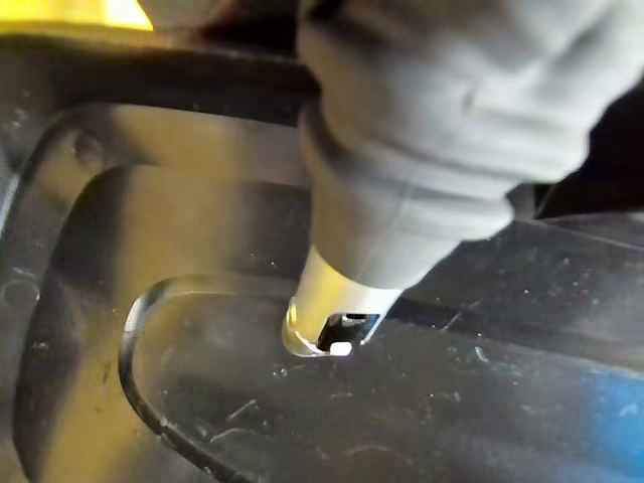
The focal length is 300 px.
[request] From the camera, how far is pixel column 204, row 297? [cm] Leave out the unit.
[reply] 12
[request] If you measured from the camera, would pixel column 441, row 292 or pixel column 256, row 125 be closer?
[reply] pixel column 256, row 125
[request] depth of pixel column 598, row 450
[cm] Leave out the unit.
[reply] 11
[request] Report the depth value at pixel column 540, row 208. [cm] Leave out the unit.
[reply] 10
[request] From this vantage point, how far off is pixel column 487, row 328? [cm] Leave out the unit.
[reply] 12
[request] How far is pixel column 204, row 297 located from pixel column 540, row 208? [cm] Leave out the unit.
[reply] 13
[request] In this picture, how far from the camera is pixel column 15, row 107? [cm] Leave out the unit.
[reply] 10
